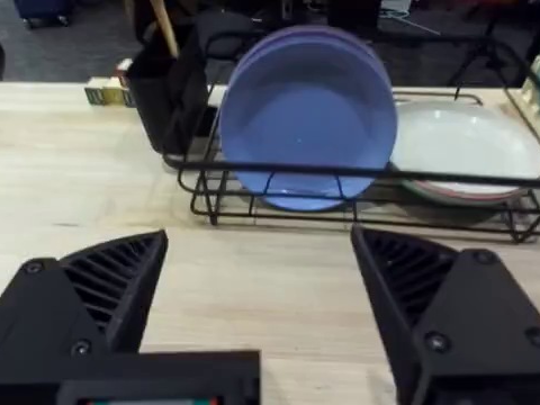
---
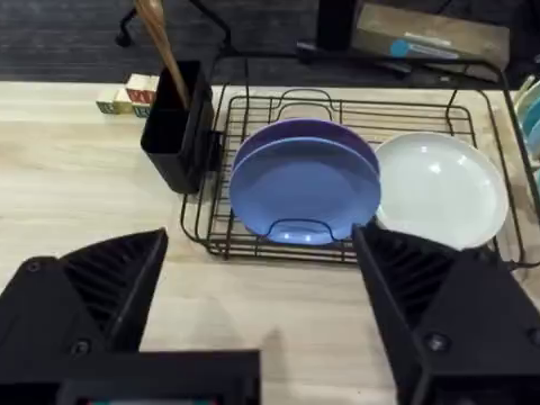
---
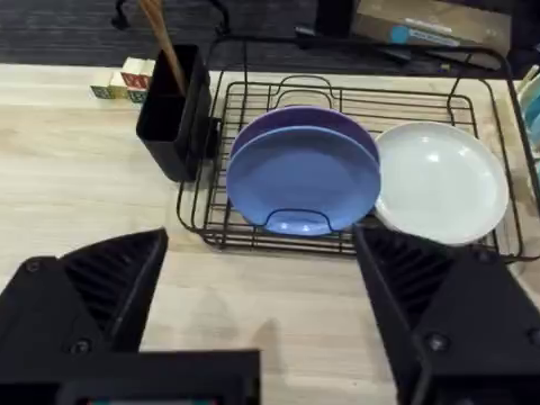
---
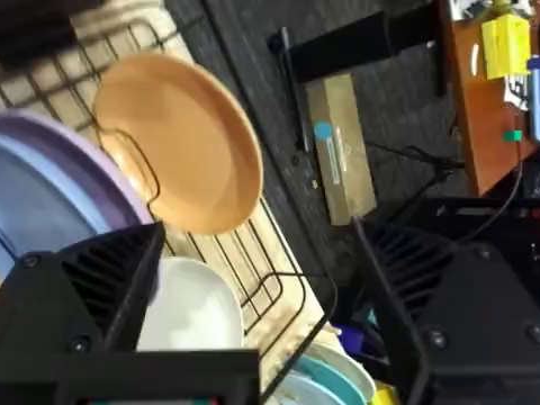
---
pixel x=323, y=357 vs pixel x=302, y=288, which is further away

Pixel x=302, y=288.

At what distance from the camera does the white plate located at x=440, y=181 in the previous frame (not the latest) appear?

21.7 inches.

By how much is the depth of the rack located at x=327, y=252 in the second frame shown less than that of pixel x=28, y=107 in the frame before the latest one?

3.7 inches.

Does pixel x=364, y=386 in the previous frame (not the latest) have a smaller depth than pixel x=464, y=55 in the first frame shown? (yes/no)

Yes.

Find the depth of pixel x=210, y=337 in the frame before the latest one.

19.0 inches.

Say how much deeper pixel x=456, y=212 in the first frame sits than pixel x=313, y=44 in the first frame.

3.4 inches.

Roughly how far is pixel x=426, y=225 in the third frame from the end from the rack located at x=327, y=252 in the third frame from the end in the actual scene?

5.1 inches.

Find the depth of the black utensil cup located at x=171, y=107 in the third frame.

20.4 inches.

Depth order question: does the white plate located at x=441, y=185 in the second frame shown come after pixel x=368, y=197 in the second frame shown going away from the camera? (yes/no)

Yes.

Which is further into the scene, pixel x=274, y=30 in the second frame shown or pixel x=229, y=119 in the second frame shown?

Pixel x=274, y=30 in the second frame shown.

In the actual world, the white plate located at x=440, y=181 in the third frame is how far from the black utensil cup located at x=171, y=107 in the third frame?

14.3 inches.

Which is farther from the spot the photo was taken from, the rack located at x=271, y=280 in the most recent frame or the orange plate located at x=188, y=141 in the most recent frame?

The rack.

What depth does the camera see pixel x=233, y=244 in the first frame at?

16.7 inches.

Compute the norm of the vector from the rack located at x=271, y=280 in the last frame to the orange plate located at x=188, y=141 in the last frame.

10.1 inches.

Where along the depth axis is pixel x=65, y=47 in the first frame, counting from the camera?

115.1 inches.

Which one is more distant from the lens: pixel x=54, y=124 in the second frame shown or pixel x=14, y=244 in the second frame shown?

Pixel x=54, y=124 in the second frame shown.

